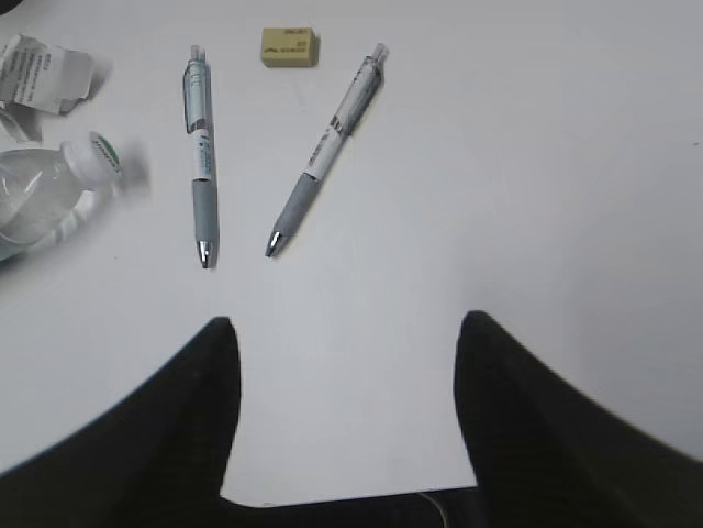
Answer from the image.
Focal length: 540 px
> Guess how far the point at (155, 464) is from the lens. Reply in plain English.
Close to 7.2 centimetres.
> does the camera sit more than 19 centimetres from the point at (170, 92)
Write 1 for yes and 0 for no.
1
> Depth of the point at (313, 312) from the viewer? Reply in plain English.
Estimated at 31.0 centimetres.
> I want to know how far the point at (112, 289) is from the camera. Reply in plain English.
Maybe 33.7 centimetres.
